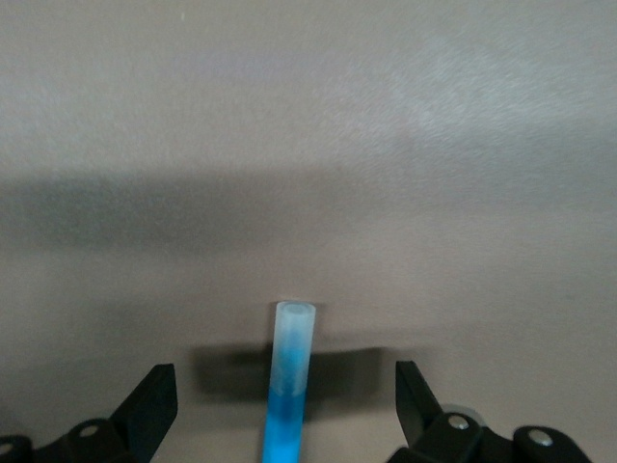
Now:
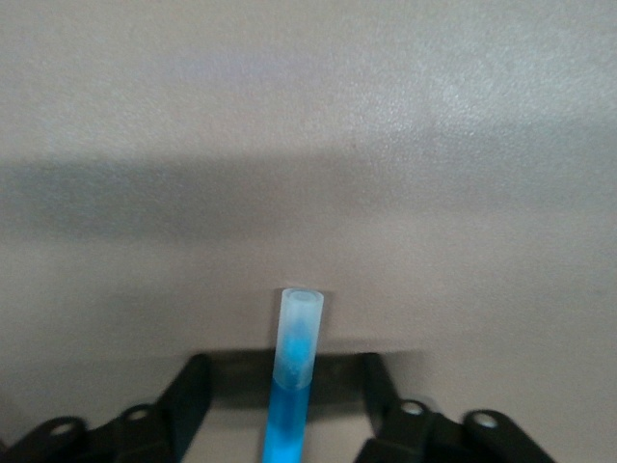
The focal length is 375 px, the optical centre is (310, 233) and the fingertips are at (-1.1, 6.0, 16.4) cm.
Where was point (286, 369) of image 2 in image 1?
[282, 377]
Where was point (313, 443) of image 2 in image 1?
[311, 443]
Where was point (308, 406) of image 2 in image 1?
[304, 408]
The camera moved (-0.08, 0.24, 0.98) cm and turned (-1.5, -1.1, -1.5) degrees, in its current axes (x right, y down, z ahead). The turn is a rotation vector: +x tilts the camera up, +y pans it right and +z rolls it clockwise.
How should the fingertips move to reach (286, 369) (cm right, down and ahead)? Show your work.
In image 1: (282, 377)
Lens distortion: small
Corrected for the turn = (282, 377) rotated by (1.5, 1.1, 1.5) degrees = (286, 365)
Disparity in y = 365 - 369 = -4 px, too small to triangulate
Depth ~ 13.5 cm
Right of the camera = (x - centre x) * depth / focal length = (286 - 310) * 13.5 / 375 = -0.9 cm
Down from the camera = (y - centre y) * depth / focal length = (369 - 233) * 13.5 / 375 = 4.9 cm
From the fingertips = (right, down, depth) - fingertips = (-0.9, 4.9, 13.5) - (-1.1, 6.0, 16.4) = (0.2, -1.1, -2.9) cm
Would the fingertips close on that exact spot? maybe
